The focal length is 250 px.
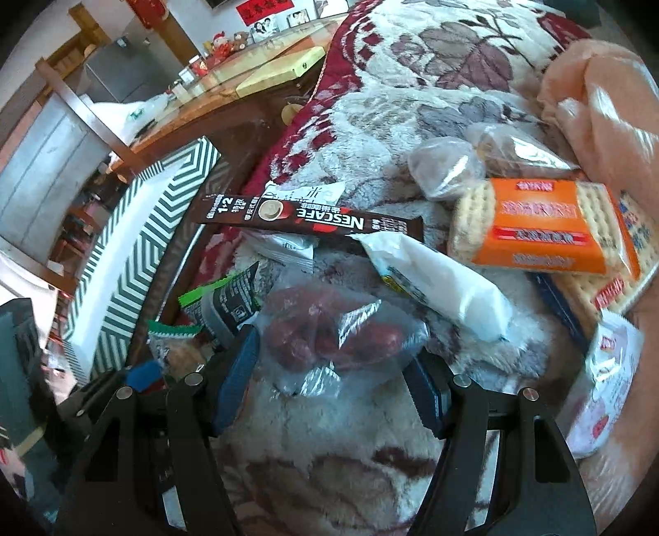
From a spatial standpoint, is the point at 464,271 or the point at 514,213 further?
the point at 514,213

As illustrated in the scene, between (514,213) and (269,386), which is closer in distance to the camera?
(514,213)

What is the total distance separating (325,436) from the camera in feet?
0.372

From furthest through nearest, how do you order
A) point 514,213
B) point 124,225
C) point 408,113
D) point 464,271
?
point 124,225 → point 408,113 → point 514,213 → point 464,271

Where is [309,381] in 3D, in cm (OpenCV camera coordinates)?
(-0.8, 5.0, 10.6)

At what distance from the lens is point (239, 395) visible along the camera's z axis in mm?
83

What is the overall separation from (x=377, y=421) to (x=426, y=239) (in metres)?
0.106

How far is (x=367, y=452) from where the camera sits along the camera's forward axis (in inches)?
4.07

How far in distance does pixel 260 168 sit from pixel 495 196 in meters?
0.241

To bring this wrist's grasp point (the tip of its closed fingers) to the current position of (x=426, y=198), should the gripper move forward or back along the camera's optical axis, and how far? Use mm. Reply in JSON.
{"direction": "forward", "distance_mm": 28}

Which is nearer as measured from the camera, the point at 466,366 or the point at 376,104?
the point at 466,366

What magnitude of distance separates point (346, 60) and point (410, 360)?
1.384 feet

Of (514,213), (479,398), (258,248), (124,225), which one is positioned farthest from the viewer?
(124,225)

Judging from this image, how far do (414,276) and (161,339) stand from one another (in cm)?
14.8

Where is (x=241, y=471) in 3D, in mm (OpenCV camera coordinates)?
(-53, 126, 115)

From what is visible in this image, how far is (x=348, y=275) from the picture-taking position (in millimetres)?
141

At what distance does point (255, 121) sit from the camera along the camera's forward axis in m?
0.306

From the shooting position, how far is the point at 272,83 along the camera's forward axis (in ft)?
1.332

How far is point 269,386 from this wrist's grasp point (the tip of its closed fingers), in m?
0.048

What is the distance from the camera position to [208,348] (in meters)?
0.130

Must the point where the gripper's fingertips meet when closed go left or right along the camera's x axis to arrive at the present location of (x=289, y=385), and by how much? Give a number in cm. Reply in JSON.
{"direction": "left", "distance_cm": 1.8}

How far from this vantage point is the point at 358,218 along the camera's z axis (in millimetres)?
145

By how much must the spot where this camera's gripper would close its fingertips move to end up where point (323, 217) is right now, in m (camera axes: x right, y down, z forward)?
(-0.003, -0.066, 0.015)

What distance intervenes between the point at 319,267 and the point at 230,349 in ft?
0.241

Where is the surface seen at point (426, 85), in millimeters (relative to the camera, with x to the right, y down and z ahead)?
(131, -241, 250)

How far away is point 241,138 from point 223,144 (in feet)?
0.113

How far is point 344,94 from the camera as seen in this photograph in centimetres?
27.7
